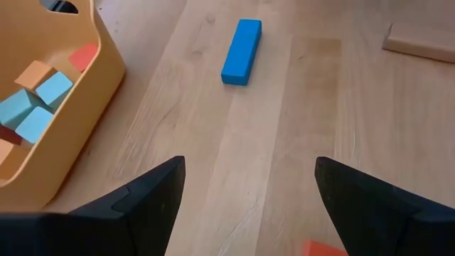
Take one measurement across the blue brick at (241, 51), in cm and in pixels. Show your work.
True size ≈ 2.6 cm
Edges: (229, 48), (254, 55)
Size in the image = √((254 − 229)² + (55 − 48)²) = 26 px
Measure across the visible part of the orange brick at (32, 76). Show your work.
True size ≈ 3.1 cm
Edges: (22, 85), (47, 64)
Size in the image = √((47 − 22)² + (85 − 64)²) = 33 px
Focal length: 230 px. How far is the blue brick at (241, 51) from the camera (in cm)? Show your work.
Distance from the camera = focal length × true size ÷ size in the image = 230 × 2.6 ÷ 26 = 23.0 cm
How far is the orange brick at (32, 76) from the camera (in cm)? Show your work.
Distance from the camera = focal length × true size ÷ size in the image = 230 × 3.1 ÷ 33 = 21.6 cm
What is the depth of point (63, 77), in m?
0.224
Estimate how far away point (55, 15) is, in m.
0.237
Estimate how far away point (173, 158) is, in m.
0.102
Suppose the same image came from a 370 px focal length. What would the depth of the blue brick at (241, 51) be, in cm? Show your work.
Distance from the camera = focal length × true size ÷ size in the image = 370 × 2.6 ÷ 26 = 37.0 cm
